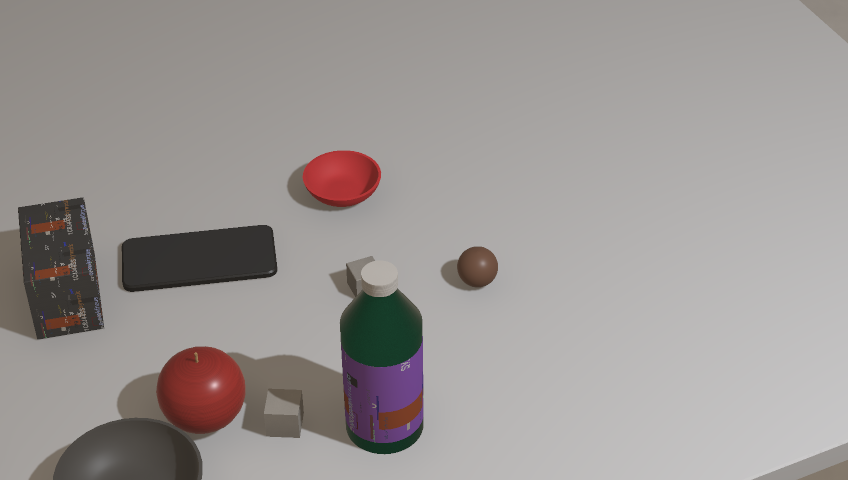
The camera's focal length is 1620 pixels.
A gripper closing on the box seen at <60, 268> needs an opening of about seven centimetres.
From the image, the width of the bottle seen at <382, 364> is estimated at seven centimetres.
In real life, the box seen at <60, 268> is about thirteen centimetres long.
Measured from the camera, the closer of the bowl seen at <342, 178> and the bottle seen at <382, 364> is the bottle.
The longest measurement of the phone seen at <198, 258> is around fifteen centimetres.
